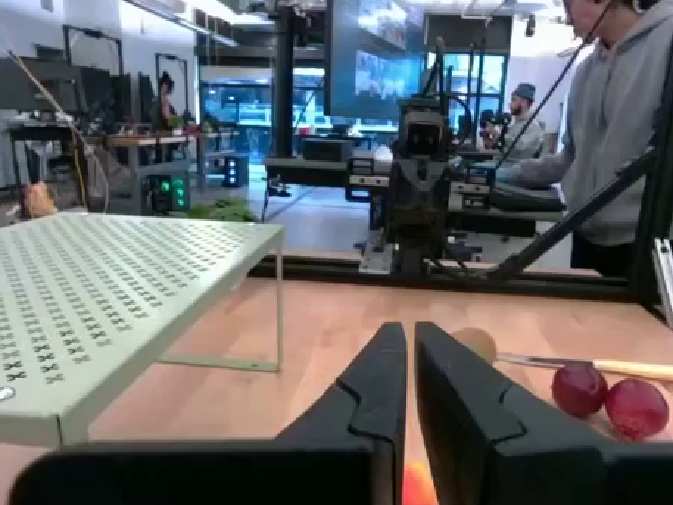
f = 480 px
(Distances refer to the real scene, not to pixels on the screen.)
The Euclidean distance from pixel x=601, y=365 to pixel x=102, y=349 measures 50.4 cm.
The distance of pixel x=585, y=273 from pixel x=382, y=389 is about 86.0 cm.
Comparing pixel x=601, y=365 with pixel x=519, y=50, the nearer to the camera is pixel x=601, y=365.
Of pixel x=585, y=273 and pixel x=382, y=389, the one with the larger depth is pixel x=585, y=273.
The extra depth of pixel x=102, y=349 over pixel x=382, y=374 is 13.5 cm.
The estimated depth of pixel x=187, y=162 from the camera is 439.7 cm.
